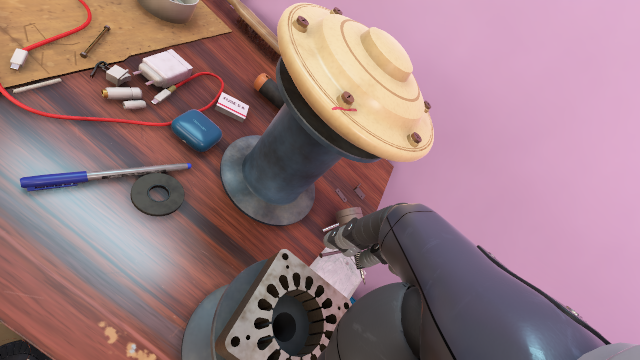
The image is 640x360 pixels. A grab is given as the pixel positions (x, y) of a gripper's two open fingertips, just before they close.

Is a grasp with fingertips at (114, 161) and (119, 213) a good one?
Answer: Yes

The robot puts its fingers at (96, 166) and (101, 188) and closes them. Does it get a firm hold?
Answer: Yes

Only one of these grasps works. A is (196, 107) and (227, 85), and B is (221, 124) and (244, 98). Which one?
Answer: B

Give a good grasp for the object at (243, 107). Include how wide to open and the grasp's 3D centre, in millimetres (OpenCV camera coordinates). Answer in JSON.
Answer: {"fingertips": [[211, 97], [252, 117]], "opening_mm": 67, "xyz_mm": [-139, -115, 433]}

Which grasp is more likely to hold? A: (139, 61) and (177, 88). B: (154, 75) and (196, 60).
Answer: A

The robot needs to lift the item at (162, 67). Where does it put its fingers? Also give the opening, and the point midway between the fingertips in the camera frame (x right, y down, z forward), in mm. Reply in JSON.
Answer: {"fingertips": [[136, 60], [181, 89]], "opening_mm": 64, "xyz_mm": [-224, -146, 380]}

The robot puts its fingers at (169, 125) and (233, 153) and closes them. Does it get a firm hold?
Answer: No

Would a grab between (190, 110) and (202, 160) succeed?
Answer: Yes

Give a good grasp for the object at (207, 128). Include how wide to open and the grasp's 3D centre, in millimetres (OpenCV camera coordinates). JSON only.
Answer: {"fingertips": [[173, 114], [218, 153]], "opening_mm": 76, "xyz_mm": [-166, -61, 367]}

